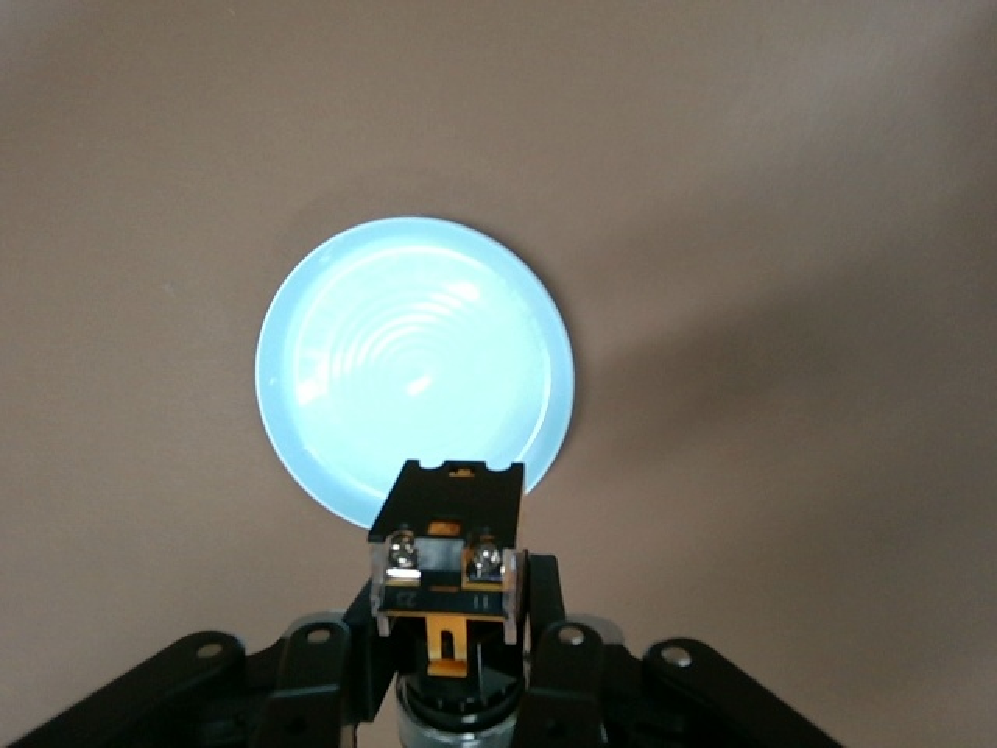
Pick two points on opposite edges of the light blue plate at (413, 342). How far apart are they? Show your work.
Physical size ≈ 18.3 cm
Edges: (259, 401), (564, 328)
Size in the image = √((564 - 259)² + (401 - 328)²) = 314 px
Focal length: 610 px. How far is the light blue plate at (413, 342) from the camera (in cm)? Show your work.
Depth = focal length · physical size / size in the image = 610 · 18.3 / 314 = 35.6 cm
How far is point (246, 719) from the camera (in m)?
0.105
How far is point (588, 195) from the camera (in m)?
0.340
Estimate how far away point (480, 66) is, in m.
0.334
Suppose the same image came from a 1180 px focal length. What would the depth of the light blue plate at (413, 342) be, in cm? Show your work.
Depth = focal length · physical size / size in the image = 1180 · 18.3 / 314 = 68.8 cm
